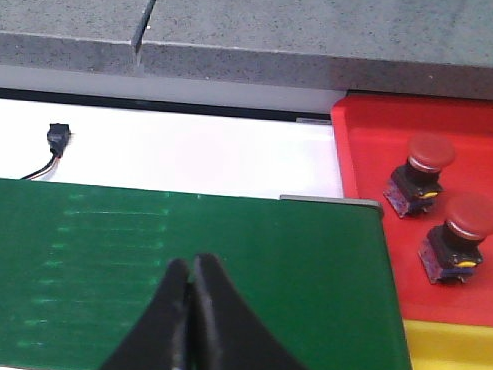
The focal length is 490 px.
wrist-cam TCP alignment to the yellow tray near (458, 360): 19.3 centimeters to the right; 19.2 centimeters down.
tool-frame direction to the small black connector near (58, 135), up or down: Down.
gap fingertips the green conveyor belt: 26.3 centimeters.
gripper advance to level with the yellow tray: 19.2 centimeters.
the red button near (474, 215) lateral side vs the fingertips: Right.
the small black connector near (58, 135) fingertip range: 42.4 centimeters.
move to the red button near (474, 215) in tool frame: 20.3 centimeters to the right; 9.2 centimeters down; 22.8 centimeters forward.
